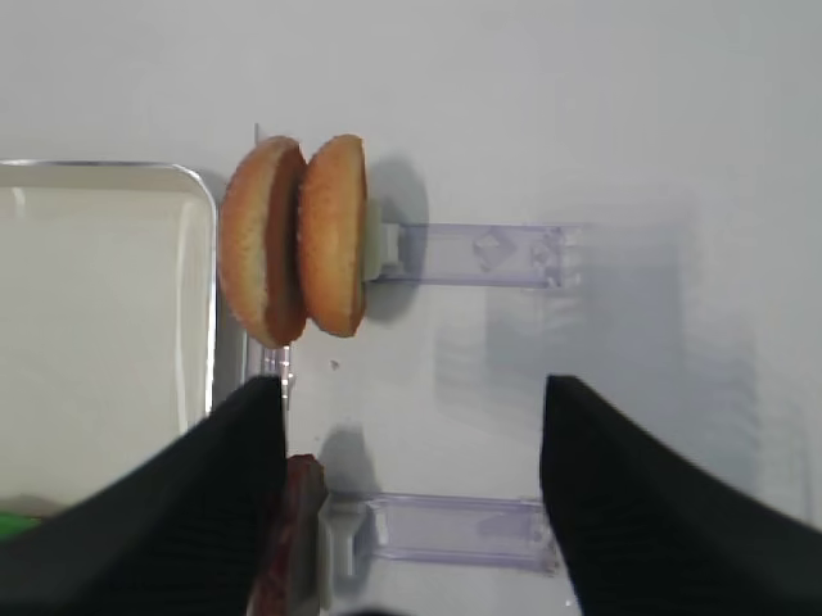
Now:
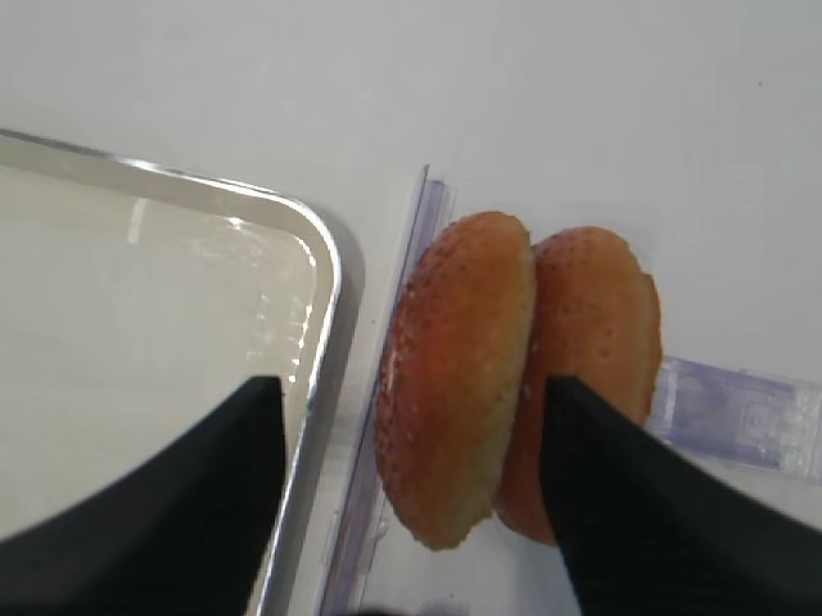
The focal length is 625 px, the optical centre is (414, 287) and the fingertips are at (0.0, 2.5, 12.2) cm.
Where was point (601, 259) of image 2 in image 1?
[332, 150]
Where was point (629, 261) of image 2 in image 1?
[350, 148]
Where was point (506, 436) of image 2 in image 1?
[261, 252]
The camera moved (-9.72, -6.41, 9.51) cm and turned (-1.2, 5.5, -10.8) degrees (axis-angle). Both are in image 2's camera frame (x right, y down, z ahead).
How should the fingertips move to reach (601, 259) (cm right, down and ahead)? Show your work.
Match in image 1: (332, 150)
Lens distortion: small
With the camera's turn undone = (332, 150) rotated by (1.2, -5.5, 10.8) degrees = (299, 115)
Shift in x = 299 - 601 = -302 px
Pixels from centre = 299 - 414 = -115 px
Depth = (focal length · move right - pixels from centre · move ahead) / shift = (625 · (-9.72) - (-115) · 9.51) / (-302) = (-6075 - (-1093.65)) / (-302) = -4981.35 / (-302) = 16.5 cm
Right of the camera = (x - centre x) · depth / focal length = (601 - 414) · 16.5 / 625 = 4.9 cm
Down from the camera = (y - centre y) · depth / focal length = (259 - 287) · 16.5 / 625 = -0.7 cm
From the fingertips = (right, down, depth) - fingertips = (4.9, -0.7, 16.5) - (0.0, 2.5, 12.2) = (4.9, -3.2, 4.3) cm
Is that point where the fingertips would close? no
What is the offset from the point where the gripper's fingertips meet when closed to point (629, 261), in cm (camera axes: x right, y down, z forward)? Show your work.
Match in image 1: (350, 148)
Lens distortion: small
With the camera's turn undone = (350, 148) rotated by (1.2, -5.5, 10.8) degrees = (318, 117)
Shift in x = 318 - 629 = -311 px
Pixels from centre = 318 - 414 = -96 px
Depth = (focal length · move right - pixels from centre · move ahead) / shift = (625 · (-9.72) - (-96) · 9.51) / (-311) = (-6075 - (-912.96)) / (-311) = -5162.04 / (-311) = 16.6 cm
Right of the camera = (x - centre x) · depth / focal length = (629 - 414) · 16.6 / 625 = 5.7 cm
Down from the camera = (y - centre y) · depth / focal length = (261 - 287) · 16.6 / 625 = -0.7 cm
From the fingertips = (right, down, depth) - fingertips = (5.7, -0.7, 16.6) - (0.0, 2.5, 12.2) = (5.7, -3.2, 4.4) cm
Is that point where the fingertips would close? no
